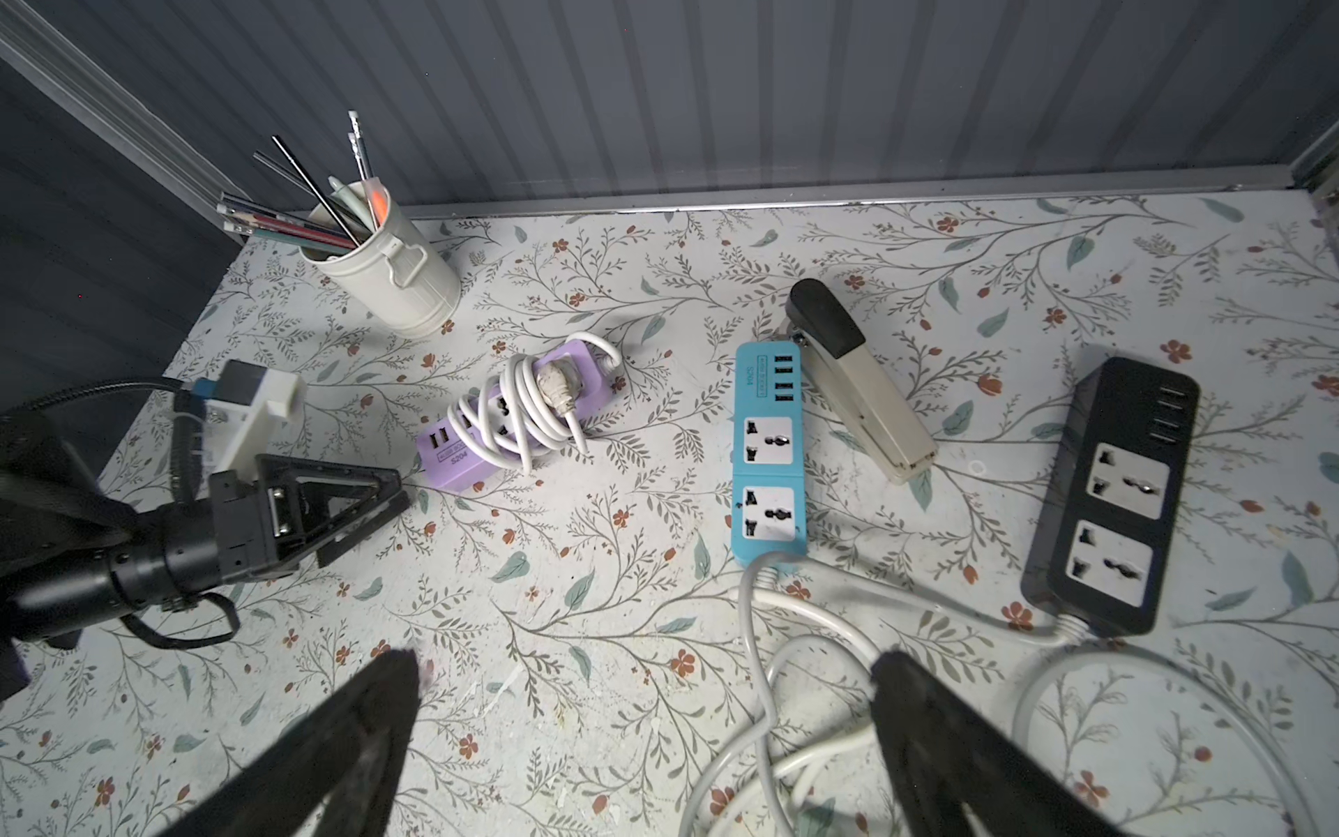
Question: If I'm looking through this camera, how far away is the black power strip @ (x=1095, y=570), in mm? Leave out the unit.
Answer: 263

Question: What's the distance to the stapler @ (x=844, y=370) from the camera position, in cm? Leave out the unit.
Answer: 32.8

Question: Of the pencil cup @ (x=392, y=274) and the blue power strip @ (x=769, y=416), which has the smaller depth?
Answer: blue power strip

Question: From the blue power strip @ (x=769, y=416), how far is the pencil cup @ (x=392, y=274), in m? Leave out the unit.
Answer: 0.355

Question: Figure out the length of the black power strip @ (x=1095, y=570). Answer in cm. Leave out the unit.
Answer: 15.9

